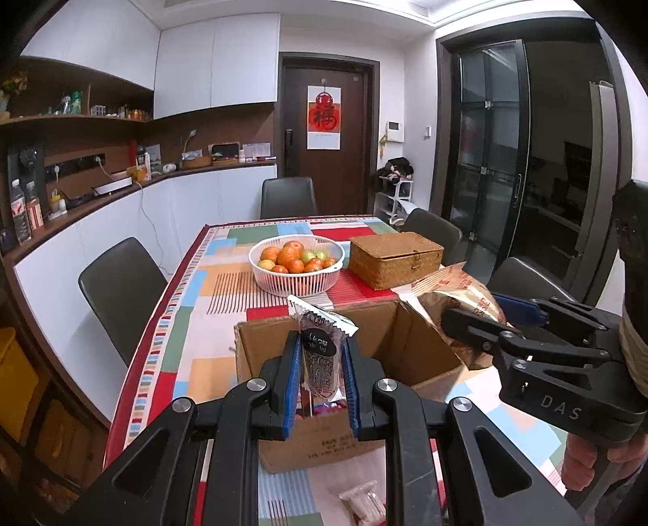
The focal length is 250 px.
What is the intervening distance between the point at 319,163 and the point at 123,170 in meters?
1.820

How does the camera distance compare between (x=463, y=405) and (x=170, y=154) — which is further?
(x=170, y=154)

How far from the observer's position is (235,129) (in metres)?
1.769

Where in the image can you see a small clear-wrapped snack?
(363, 502)

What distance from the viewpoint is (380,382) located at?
0.079 meters

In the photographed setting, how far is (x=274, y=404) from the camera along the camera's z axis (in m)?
0.072

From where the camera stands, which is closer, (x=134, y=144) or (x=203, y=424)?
(x=203, y=424)

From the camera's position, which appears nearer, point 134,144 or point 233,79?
point 233,79

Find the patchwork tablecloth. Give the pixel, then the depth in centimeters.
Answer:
[203,324], 49.2 centimeters

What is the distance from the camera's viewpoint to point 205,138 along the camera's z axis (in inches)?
68.30

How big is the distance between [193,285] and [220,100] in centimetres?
159.0

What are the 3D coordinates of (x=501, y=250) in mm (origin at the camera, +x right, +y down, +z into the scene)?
(1174, -164, 1305)

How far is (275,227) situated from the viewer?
1.069m

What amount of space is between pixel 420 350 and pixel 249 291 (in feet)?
1.460

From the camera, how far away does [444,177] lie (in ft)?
5.652

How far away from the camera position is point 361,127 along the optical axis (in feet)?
7.078

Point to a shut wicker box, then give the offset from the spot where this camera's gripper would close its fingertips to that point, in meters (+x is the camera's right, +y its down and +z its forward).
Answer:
(395, 259), offset (0.185, -0.074, 0.469)

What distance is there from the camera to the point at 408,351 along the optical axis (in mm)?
332

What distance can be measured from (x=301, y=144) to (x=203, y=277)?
1942mm

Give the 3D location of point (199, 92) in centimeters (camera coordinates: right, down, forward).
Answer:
(-90.5, -136.7, 132.4)

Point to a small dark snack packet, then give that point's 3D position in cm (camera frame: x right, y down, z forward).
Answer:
(320, 356), at (0.0, 3.7, 11.1)

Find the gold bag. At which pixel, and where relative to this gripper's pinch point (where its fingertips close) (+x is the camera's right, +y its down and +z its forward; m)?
[458, 300], offset (0.081, -0.020, 0.000)

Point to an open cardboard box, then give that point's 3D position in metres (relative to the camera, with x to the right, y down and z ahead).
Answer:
(405, 344), at (0.123, 0.100, 0.337)
